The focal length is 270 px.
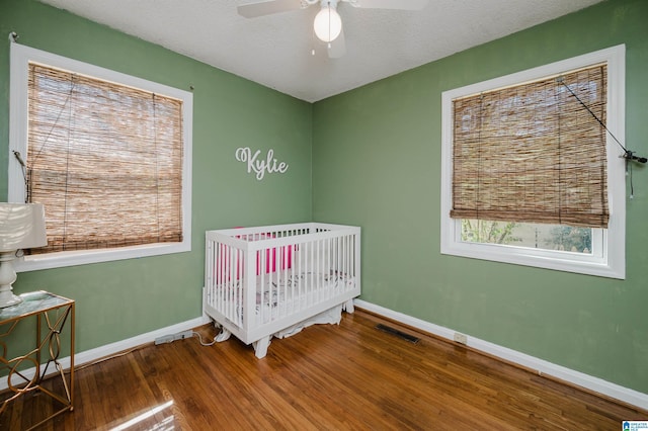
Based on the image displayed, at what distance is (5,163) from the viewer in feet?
5.53

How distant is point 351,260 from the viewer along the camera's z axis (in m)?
2.95

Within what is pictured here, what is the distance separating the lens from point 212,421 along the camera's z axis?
1.49 metres

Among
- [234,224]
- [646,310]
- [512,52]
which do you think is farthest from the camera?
[234,224]

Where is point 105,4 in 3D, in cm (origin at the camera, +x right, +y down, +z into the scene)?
(-144, -139, 180)

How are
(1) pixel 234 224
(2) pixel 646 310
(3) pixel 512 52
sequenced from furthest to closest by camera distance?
1. (1) pixel 234 224
2. (3) pixel 512 52
3. (2) pixel 646 310

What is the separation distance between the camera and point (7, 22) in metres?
1.69

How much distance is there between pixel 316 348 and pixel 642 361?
6.76 feet

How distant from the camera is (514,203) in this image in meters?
2.08

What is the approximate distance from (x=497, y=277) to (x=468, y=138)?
3.81 ft

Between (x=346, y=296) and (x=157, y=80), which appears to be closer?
(x=157, y=80)

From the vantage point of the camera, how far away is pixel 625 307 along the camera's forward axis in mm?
1685

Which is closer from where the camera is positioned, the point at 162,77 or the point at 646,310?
the point at 646,310

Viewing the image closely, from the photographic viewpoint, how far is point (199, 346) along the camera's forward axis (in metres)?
2.22

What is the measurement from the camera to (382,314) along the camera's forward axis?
9.28ft

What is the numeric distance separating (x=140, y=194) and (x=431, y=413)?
101 inches

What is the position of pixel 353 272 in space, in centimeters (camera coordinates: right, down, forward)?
(32, 62, 296)

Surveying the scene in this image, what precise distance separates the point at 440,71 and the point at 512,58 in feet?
1.75

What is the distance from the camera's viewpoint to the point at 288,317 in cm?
227

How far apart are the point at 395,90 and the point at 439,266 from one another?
175 cm

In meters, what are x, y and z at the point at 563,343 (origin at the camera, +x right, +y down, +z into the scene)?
(1.64, 0.88, 1.88)

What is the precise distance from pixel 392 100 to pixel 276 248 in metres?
1.85

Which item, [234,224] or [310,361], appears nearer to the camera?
[310,361]
